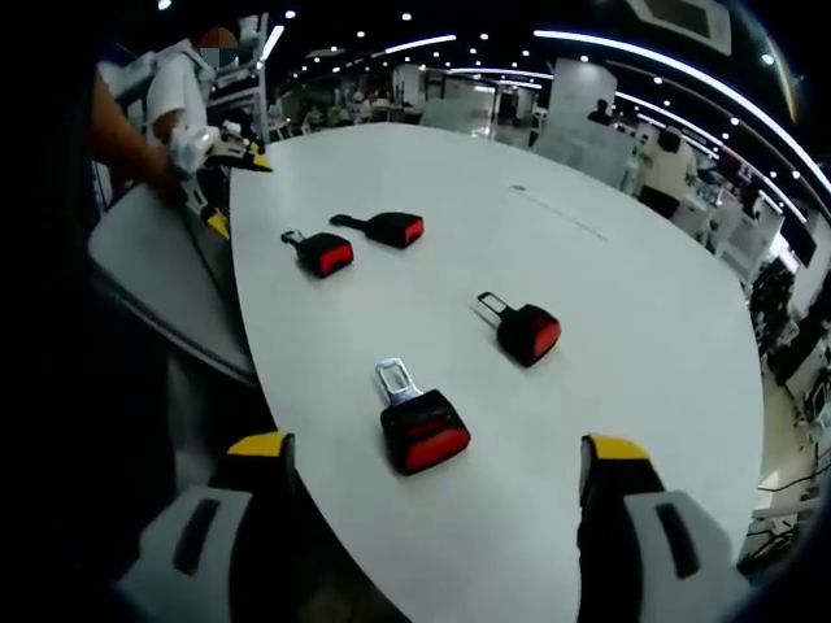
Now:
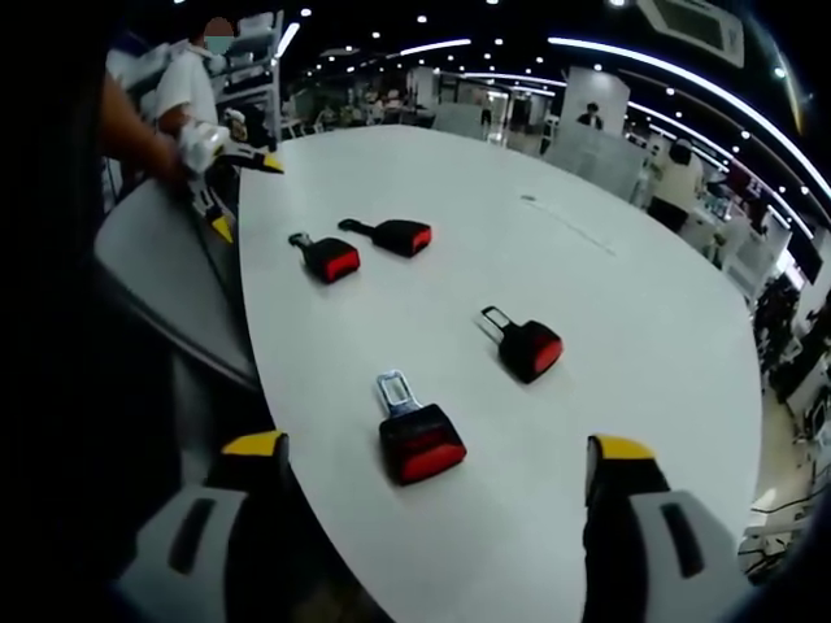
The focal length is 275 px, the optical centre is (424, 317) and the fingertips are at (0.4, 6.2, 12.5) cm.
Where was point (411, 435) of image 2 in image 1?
[413, 423]
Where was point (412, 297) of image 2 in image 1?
[407, 287]
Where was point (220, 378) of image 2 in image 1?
[215, 374]
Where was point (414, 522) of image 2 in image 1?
[420, 512]
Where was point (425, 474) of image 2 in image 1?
[429, 462]
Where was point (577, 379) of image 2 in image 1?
[574, 362]
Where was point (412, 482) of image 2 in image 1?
[416, 470]
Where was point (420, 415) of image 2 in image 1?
[421, 402]
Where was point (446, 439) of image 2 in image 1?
[449, 425]
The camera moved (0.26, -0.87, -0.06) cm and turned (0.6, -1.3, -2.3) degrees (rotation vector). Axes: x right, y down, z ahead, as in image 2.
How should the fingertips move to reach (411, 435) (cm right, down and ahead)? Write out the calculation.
Match in image 1: (413, 423)
Lens distortion: too large to triangulate
Depth ≈ 17.0 cm
Right of the camera ≈ -0.9 cm
Down from the camera ≈ 7.8 cm
Offset = (right, down, depth) - fingertips = (-0.9, 7.8, 17.0) - (0.4, 6.2, 12.5) = (-1.3, 1.6, 4.5) cm
If I closed now, would that point be between the fingertips? no
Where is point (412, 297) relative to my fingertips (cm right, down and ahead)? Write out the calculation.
Match in image 1: (407, 287)
Lens distortion: small
With the camera's turn undone = (407, 287) rotated by (-0.6, 1.3, 2.3) degrees = (414, 289)
Disparity in y = 289 - 297 = -8 px, too small to triangulate
Depth ≈ 30.4 cm
Right of the camera = (x - centre x) * depth / focal length = (412 - 424) * 30.4 / 275 = -1.3 cm
Down from the camera = (y - centre y) * depth / focal length = (297 - 317) * 30.4 / 275 = -2.2 cm
Offset = (right, down, depth) - fingertips = (-1.3, -2.2, 30.4) - (0.4, 6.2, 12.5) = (-1.7, -8.4, 17.9) cm
If I closed now, would that point be between the fingertips? no
